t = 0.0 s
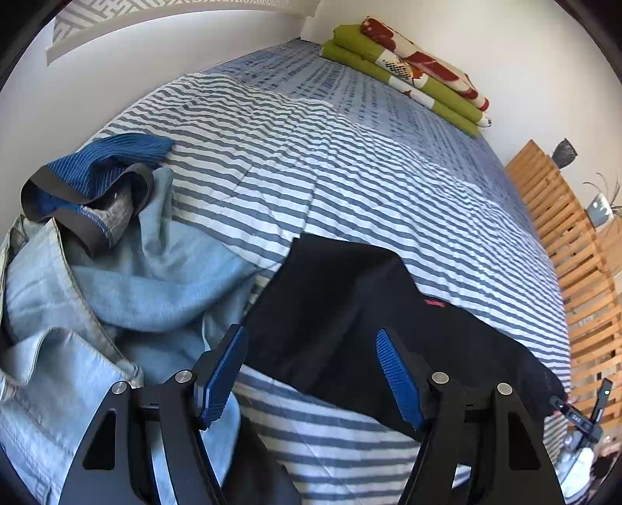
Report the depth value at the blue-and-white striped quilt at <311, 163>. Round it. Somewhere near 15 inches.
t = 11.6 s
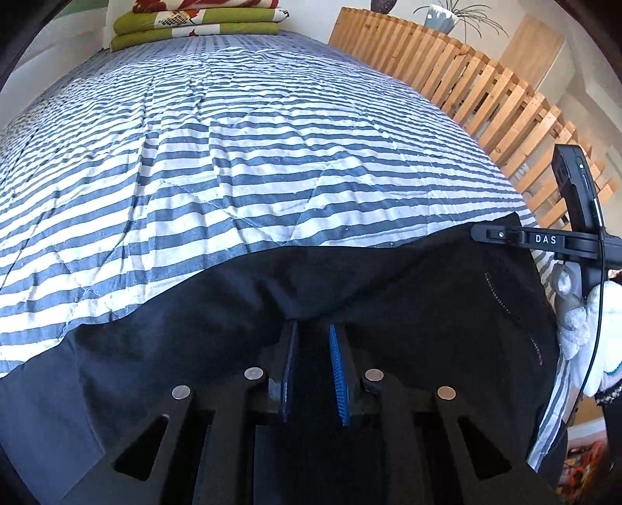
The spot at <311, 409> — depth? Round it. That's 4 inches.
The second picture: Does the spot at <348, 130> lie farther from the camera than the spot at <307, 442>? yes
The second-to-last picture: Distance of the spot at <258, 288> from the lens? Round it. 10 inches, roughly.
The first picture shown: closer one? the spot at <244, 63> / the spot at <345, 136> the spot at <345, 136>
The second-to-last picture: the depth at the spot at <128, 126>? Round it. Around 12 inches.
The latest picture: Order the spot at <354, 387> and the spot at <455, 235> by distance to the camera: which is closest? It looks like the spot at <354, 387> is nearer.
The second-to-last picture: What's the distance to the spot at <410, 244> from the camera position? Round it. The camera is 14 inches from the spot at <410, 244>.
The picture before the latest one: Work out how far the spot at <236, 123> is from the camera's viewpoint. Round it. Looks like 15 inches.
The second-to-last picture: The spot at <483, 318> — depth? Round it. The depth is 13 inches.
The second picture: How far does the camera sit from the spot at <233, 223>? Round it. 6 inches from the camera.
